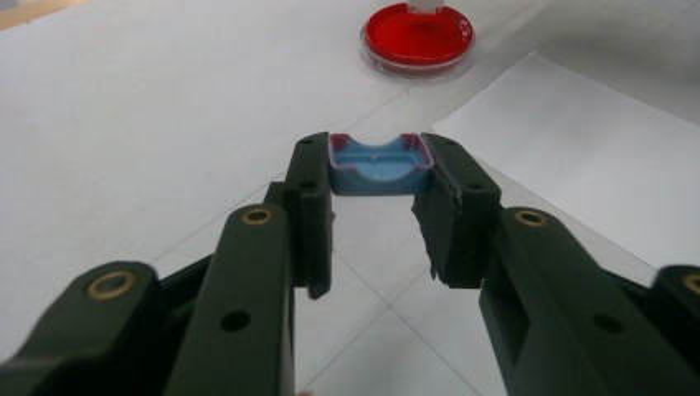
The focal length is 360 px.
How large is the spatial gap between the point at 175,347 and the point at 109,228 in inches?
5.72

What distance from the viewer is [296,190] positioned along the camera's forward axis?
0.083 metres

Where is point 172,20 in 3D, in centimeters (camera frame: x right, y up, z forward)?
(-14.8, 14.9, 29.8)

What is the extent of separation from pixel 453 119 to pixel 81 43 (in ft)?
0.964

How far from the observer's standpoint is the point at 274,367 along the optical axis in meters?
0.047

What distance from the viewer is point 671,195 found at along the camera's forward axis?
180mm

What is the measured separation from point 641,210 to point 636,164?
0.104 ft

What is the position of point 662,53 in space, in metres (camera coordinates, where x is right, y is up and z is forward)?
(0.218, 0.100, 0.247)

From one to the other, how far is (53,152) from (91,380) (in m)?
0.222

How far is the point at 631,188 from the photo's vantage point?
0.600 feet

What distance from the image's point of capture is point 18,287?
162mm

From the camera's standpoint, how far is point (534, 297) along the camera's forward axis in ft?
0.208

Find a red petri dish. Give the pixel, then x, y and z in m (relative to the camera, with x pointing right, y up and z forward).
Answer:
[418,38], at (0.049, 0.110, 0.247)

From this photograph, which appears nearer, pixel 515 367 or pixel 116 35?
pixel 515 367

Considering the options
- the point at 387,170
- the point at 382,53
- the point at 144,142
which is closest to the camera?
the point at 387,170

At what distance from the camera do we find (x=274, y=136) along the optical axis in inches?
8.44

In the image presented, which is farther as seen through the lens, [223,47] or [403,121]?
[223,47]

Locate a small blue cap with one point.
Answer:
(378, 165)

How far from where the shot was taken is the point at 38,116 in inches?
9.11
